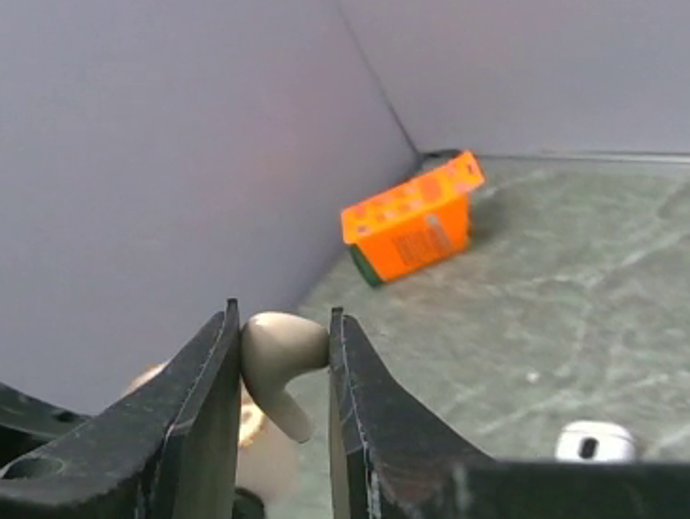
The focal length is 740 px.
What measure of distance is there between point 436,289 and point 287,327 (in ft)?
2.152

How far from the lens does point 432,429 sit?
89 mm

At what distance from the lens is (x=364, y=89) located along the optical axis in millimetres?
968

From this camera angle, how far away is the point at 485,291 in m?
0.755

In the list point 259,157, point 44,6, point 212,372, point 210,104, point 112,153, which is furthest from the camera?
point 259,157

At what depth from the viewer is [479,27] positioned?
82.2 centimetres

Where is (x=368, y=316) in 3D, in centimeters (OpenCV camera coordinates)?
(2.5, 6.1, 81.2)

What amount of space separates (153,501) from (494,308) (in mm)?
674

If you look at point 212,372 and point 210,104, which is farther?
point 210,104

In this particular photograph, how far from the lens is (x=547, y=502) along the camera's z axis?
3.3 cm

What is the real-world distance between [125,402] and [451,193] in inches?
28.01

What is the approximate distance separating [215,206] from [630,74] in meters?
0.461

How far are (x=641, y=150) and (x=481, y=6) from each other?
0.768 feet

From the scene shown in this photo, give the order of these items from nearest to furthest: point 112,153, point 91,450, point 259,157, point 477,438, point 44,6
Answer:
1. point 91,450
2. point 477,438
3. point 44,6
4. point 112,153
5. point 259,157

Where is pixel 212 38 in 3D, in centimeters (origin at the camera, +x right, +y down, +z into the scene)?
(-14.7, -24.3, 80.5)

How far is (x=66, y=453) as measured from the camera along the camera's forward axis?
0.079m

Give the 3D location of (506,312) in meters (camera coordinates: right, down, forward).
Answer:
(0.153, 0.050, 0.719)

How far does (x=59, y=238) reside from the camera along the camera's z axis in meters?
0.716

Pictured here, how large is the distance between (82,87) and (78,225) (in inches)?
5.35

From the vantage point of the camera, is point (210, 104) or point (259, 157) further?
point (259, 157)

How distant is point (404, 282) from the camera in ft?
2.713

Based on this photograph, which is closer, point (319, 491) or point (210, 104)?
point (319, 491)

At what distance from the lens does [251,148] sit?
33.83 inches
